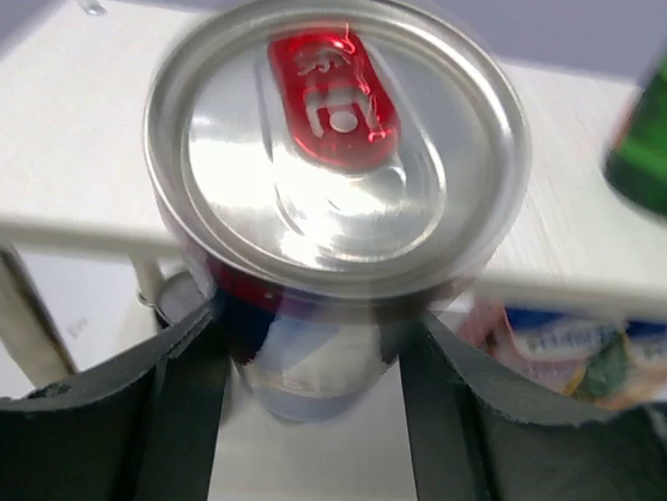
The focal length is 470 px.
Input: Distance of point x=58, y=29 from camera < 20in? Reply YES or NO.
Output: YES
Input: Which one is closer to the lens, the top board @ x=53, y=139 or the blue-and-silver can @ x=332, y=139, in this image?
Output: blue-and-silver can
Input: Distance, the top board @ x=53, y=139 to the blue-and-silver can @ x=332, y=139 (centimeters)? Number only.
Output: 14.0
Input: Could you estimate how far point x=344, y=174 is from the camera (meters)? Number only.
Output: 0.120
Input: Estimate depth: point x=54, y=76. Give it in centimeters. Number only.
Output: 22.9
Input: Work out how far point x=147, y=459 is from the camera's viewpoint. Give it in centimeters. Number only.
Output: 7.8
